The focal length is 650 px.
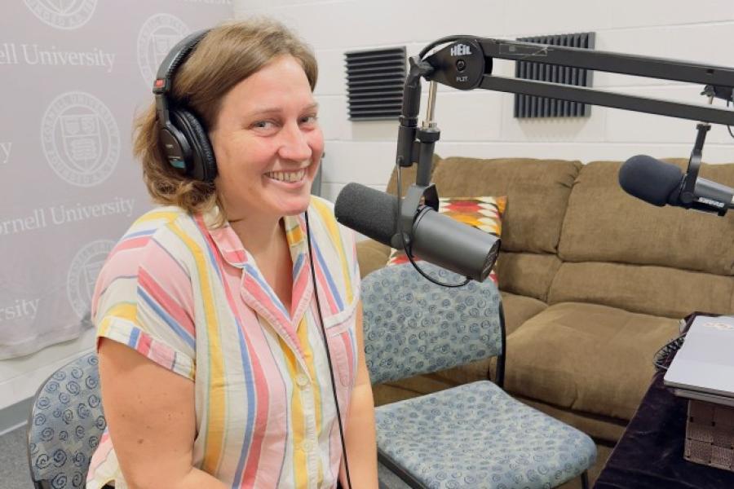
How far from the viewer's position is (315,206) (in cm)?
132

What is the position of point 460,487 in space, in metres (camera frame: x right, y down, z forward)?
(0.21, 0.56, 1.50)

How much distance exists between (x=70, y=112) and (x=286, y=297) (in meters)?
2.09

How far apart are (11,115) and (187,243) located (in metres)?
2.00

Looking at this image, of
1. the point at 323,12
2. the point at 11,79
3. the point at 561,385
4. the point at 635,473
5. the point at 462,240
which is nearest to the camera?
the point at 462,240

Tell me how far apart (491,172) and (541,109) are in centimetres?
38

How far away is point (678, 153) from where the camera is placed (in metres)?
2.70

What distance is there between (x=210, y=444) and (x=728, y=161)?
7.91ft

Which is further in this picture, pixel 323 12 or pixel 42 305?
pixel 323 12

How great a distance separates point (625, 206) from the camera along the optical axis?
2.54 m

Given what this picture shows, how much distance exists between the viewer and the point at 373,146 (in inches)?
138

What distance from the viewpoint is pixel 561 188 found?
108 inches

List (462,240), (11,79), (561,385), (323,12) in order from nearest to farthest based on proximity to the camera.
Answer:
1. (462,240)
2. (561,385)
3. (11,79)
4. (323,12)

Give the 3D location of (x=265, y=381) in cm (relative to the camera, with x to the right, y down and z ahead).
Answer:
(-16, 22, 105)

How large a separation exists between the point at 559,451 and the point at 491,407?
0.91ft

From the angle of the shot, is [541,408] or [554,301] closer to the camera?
[541,408]

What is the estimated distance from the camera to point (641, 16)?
8.79ft

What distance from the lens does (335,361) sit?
1184mm

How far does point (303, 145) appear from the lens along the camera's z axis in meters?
1.05

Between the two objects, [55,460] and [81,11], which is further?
[81,11]

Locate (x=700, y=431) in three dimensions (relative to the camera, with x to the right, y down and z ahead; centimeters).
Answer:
(52, 29, 102)

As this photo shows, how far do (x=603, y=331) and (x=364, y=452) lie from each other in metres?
1.27

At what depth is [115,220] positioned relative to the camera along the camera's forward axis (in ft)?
10.1
